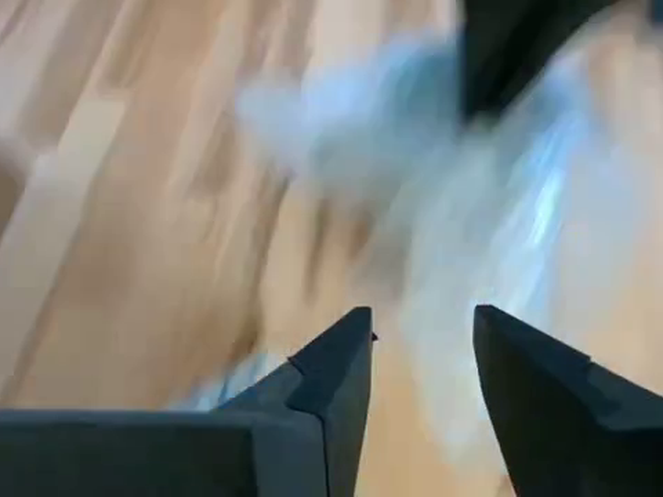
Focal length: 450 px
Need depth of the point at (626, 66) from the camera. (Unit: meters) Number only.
0.326

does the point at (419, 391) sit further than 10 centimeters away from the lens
yep

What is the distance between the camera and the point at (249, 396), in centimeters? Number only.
6.6

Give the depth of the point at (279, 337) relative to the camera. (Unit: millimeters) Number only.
263

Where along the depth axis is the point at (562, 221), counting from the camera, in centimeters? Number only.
27.9

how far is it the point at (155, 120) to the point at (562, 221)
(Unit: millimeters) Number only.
290

